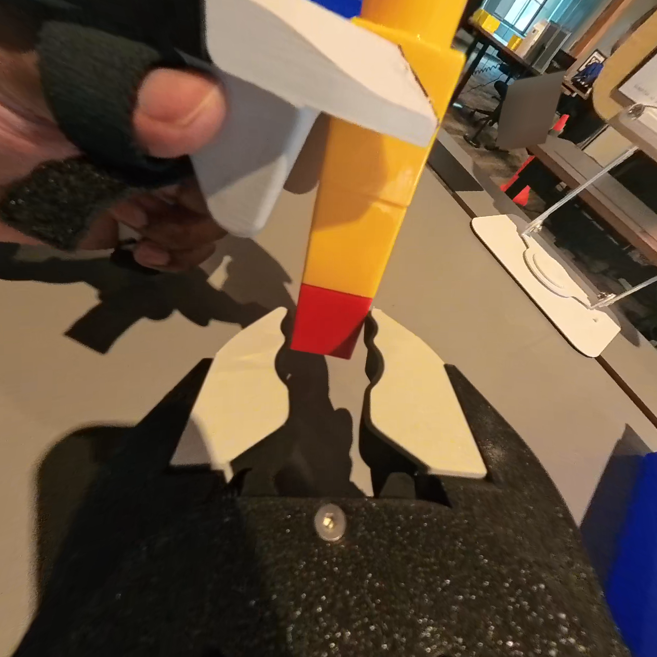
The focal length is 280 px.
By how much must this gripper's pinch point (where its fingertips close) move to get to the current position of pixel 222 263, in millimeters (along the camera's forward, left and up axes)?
(55, 76, 36)

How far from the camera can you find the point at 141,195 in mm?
117

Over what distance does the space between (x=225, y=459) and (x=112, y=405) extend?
0.109 meters

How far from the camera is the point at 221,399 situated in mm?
76

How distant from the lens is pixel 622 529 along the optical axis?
8.32 inches

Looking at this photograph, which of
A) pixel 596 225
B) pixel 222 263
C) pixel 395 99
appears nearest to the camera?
pixel 395 99

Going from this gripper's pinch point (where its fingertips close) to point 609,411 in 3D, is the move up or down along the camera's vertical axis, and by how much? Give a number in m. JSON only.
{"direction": "down", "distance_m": 0.096}

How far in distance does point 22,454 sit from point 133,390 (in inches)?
1.70

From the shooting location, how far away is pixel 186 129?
0.227 ft

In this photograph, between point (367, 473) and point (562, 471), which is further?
point (562, 471)

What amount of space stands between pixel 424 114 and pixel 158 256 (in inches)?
4.97

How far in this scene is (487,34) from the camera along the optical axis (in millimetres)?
3118

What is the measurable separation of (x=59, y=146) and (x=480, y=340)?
29.9 centimetres

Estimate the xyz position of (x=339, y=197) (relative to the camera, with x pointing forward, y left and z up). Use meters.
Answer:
(0.093, -0.004, 0.044)

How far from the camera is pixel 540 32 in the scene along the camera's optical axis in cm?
293.1

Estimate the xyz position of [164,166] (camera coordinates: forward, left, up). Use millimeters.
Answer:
(85, 51, 50)

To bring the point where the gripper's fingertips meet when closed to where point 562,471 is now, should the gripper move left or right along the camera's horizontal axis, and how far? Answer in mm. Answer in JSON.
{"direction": "right", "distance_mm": 187}

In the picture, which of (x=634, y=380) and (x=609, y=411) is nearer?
(x=609, y=411)

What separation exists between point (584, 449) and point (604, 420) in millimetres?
61

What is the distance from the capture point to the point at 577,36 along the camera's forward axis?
15.065ft

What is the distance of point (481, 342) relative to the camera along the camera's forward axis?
264 millimetres

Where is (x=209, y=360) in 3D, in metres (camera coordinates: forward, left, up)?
(0.090, 0.039, -0.011)

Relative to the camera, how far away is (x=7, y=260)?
14.8 cm

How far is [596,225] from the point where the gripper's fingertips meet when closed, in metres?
1.926

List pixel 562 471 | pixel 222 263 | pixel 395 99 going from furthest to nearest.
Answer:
pixel 562 471 → pixel 222 263 → pixel 395 99

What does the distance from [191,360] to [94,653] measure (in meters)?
0.133
